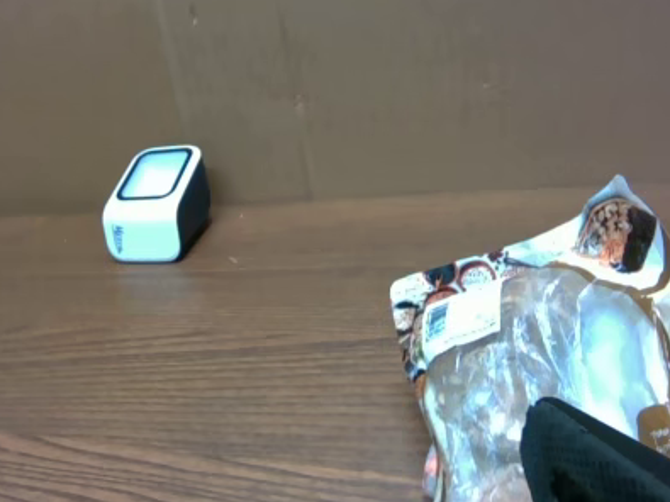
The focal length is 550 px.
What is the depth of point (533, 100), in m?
0.529
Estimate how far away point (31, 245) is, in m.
0.691
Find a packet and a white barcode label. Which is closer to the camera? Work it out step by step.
Packet: pixel (543, 317), depth ≈ 23.7 cm
White barcode label: pixel (463, 316), depth ≈ 26.7 cm
Comparison: 23.7 < 26.7
Closer to the camera: packet
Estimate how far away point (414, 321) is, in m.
0.303
